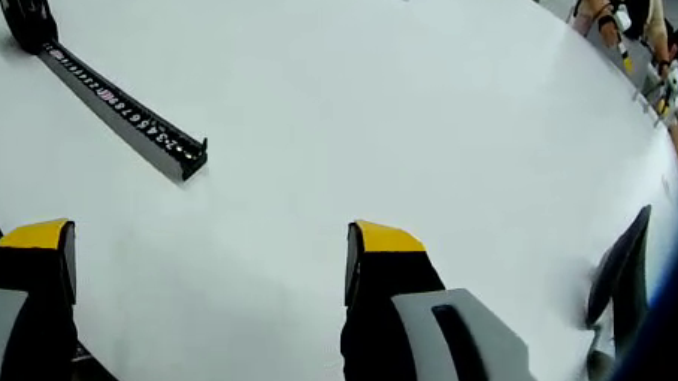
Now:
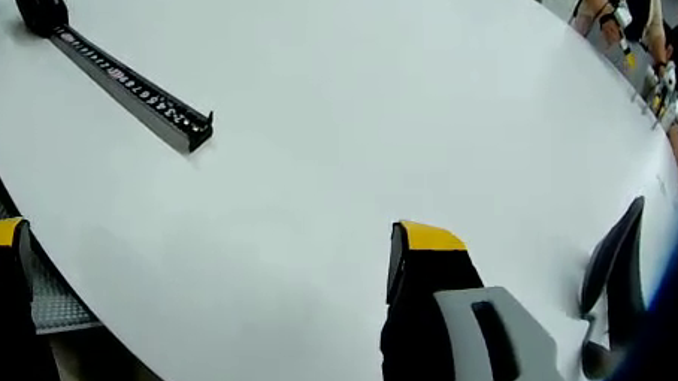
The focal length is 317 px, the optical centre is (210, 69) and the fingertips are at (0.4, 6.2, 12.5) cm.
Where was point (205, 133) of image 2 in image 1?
[199, 161]
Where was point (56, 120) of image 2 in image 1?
[43, 144]
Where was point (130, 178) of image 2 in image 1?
[120, 208]
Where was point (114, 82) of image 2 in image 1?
[102, 104]
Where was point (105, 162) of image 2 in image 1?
[94, 190]
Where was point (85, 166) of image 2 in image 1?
[74, 195]
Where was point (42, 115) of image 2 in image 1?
[30, 139]
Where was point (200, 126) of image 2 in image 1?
[194, 153]
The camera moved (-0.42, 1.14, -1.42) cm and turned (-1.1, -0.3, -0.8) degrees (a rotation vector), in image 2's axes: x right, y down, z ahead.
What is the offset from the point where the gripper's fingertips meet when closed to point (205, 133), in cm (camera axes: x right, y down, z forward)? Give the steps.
Same point in image 1: (199, 161)
Lens distortion: too large to triangulate
Depth by eye ≈ 22.9 cm
Right of the camera = (x − centre x) × depth / focal length = (205 − 210) × 22.9 / 317 = -0.4 cm
Down from the camera = (y − centre y) × depth / focal length = (133 − 69) × 22.9 / 317 = 4.6 cm
From the fingertips = (right, down, depth) − fingertips = (-0.4, 4.6, 22.9) − (0.4, 6.2, 12.5) = (-0.8, -1.6, 10.4) cm
Between the fingers? no
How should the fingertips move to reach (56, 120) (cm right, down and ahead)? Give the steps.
Same point in image 1: (43, 144)
Lens distortion: too large to triangulate
Depth by eye ≈ 24.1 cm
Right of the camera ≈ -13.0 cm
Down from the camera ≈ 4.3 cm
From the fingertips = (right, down, depth) − fingertips = (-13.0, 4.3, 24.1) − (0.4, 6.2, 12.5) = (-13.4, -1.9, 11.6) cm
Between the fingers? no
